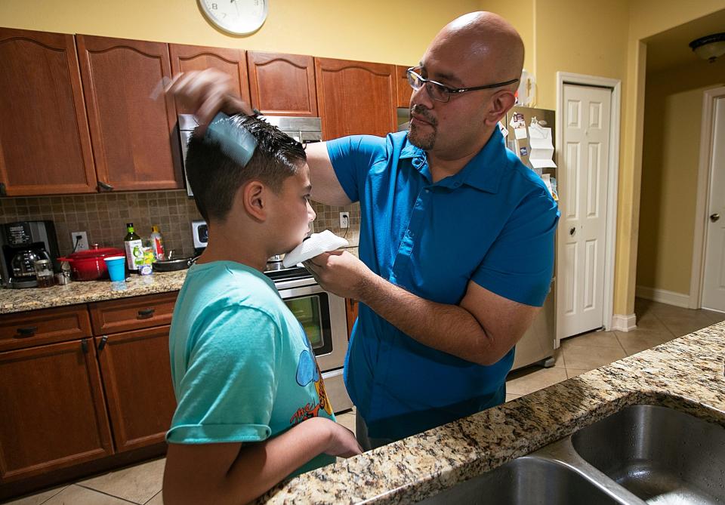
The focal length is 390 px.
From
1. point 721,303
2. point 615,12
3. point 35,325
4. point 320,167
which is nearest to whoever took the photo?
point 320,167

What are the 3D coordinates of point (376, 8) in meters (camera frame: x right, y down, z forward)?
(0.11, -1.87, 2.99)

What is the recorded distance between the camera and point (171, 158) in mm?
2266

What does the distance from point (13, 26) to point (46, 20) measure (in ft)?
0.55

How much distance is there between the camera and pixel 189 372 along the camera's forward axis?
1.64ft

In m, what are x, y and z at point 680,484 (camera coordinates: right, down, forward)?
(0.58, 0.43, 0.71)

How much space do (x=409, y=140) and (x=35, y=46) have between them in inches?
84.9

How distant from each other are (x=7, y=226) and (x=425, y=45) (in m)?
3.12

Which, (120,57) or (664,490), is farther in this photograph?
(120,57)

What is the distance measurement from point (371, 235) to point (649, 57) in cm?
420

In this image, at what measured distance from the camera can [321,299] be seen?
236 centimetres

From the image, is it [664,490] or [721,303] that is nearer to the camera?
[664,490]

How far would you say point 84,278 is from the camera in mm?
2195

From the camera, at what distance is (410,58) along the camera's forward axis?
3203 millimetres

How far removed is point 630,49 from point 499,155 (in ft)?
11.2

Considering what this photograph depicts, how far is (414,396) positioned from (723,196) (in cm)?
448

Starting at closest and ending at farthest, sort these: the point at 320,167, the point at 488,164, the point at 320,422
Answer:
1. the point at 320,422
2. the point at 488,164
3. the point at 320,167

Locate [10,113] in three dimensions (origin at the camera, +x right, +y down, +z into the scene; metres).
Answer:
(-1.76, -0.70, 1.95)

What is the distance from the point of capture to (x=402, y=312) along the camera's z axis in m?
0.87

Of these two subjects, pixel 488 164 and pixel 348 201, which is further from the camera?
pixel 348 201

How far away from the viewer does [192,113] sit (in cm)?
69

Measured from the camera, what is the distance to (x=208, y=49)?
89.1 inches

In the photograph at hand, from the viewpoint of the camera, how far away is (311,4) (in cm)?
275
